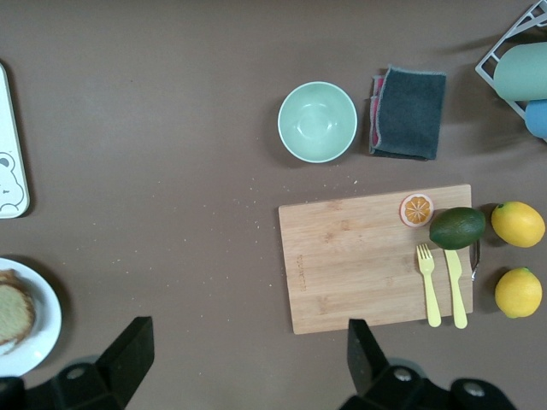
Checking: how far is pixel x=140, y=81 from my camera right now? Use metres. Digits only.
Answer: 0.542
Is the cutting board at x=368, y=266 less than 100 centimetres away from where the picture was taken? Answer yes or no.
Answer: Yes
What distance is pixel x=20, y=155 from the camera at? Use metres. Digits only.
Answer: 0.556
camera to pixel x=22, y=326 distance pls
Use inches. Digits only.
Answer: 22.7
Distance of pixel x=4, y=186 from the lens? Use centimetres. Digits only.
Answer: 56.4
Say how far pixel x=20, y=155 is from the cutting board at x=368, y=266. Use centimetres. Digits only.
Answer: 62.6
